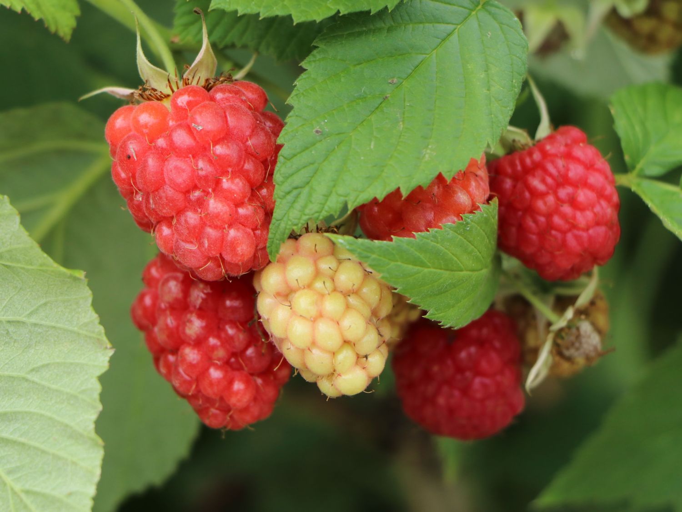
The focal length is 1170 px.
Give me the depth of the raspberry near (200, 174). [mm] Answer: 136 mm or so.
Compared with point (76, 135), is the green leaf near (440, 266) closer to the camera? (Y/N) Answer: Y
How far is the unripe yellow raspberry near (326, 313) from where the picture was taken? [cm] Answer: It's about 13.7 cm away.
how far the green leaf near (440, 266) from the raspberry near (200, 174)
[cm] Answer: approx 3.0 cm
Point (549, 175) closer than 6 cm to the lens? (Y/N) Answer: N
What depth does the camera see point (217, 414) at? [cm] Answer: About 15.2 cm.
